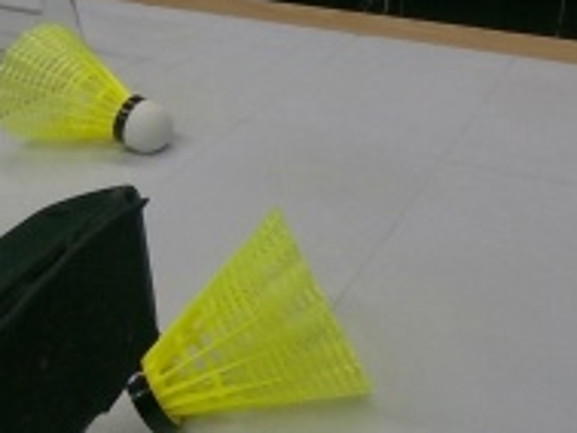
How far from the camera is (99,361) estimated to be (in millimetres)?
81

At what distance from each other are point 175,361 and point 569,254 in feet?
0.530

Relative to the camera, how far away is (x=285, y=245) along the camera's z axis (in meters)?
0.196

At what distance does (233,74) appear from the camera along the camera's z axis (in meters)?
0.440

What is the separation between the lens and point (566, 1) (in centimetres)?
150.5

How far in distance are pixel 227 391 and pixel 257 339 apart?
0.73 inches

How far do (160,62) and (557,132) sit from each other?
10.52 inches

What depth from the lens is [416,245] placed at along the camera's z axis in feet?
0.911

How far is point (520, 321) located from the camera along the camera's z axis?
0.235 m

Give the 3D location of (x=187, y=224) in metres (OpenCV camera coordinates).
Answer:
(-0.043, 0.003, 0.308)

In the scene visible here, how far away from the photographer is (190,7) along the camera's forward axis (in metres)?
0.584

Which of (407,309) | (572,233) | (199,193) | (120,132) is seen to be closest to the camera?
(407,309)

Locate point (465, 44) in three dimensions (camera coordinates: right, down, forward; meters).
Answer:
(0.131, -0.128, 0.472)

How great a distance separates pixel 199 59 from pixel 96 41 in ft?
0.300

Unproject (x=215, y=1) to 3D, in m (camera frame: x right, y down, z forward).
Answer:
(-0.062, -0.190, 0.599)

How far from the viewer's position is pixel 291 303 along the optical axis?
0.635 feet

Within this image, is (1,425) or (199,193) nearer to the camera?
(1,425)

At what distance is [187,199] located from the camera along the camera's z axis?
0.323 m

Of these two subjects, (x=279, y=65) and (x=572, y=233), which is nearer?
(x=572, y=233)

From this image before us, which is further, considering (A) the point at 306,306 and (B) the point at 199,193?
(B) the point at 199,193

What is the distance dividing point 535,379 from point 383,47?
0.304 m

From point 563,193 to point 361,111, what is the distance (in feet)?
0.432

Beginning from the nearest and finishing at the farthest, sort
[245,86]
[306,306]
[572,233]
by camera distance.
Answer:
1. [306,306]
2. [572,233]
3. [245,86]
